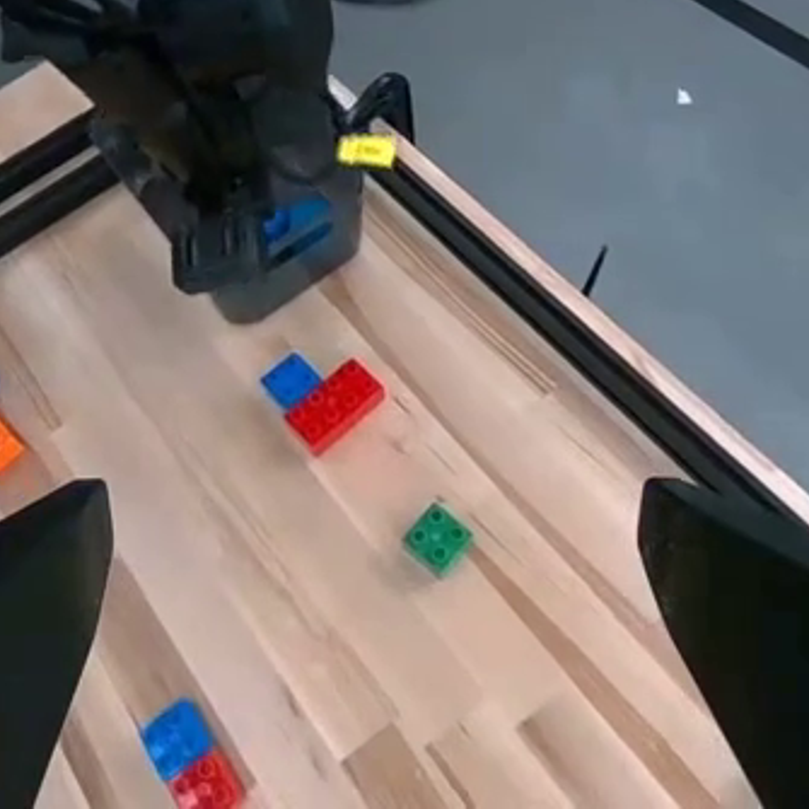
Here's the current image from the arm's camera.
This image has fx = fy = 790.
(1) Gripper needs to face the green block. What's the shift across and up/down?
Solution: Right by 6.5 cm / down by 20.4 cm
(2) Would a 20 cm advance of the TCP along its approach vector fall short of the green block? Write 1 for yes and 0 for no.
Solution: 1
